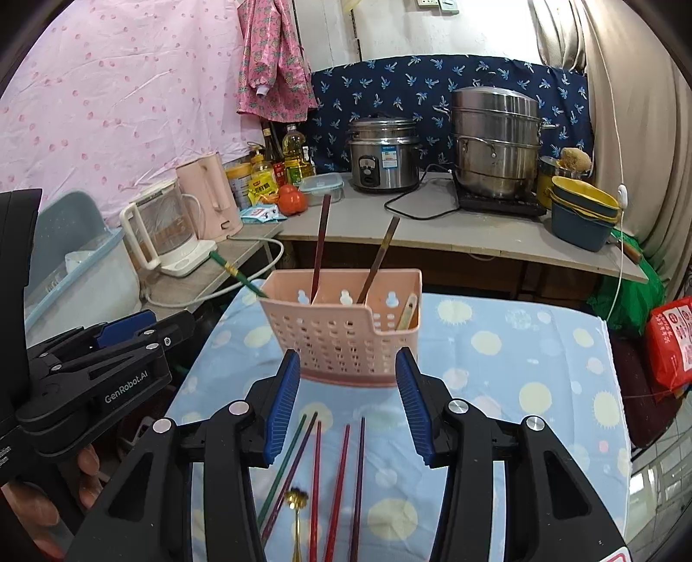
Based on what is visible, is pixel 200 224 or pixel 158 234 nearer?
pixel 158 234

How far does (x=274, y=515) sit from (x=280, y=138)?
1.302 metres

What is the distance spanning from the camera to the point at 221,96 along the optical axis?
777 millimetres

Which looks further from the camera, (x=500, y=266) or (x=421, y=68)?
(x=421, y=68)

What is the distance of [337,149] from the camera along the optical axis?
111.4 cm

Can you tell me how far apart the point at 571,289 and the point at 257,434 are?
2.889ft

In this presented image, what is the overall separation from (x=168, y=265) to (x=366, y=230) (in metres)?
0.501

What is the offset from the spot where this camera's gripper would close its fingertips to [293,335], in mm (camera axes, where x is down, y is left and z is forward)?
(18, 68, 193)

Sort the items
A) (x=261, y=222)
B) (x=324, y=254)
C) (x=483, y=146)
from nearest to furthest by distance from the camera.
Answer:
1. (x=483, y=146)
2. (x=261, y=222)
3. (x=324, y=254)

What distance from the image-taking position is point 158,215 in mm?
490

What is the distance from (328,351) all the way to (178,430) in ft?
0.844

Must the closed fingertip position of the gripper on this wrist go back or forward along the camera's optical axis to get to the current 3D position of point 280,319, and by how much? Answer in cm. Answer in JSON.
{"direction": "forward", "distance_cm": 17.8}

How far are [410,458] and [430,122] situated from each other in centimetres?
108.8

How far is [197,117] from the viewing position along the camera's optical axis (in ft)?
2.349

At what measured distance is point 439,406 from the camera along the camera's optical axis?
7.9 centimetres

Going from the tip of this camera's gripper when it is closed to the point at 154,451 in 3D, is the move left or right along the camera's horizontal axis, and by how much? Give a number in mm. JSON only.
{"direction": "left", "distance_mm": 56}

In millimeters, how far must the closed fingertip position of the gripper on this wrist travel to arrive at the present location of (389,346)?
174

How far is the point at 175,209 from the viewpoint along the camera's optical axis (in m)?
0.514

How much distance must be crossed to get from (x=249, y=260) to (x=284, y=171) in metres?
0.496

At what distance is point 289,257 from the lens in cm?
87.9

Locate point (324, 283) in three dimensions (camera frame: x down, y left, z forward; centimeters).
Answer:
(-0.8, 3.0, 33.2)

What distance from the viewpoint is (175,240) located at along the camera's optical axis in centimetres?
54.1

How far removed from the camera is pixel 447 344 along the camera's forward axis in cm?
37.9

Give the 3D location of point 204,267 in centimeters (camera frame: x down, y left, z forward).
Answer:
(-5.4, 33.6, 56.3)

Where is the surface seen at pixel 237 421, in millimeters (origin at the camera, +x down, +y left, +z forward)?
(40, 34, 70)

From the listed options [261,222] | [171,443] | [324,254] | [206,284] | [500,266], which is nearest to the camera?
[171,443]

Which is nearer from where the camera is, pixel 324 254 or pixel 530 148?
pixel 530 148
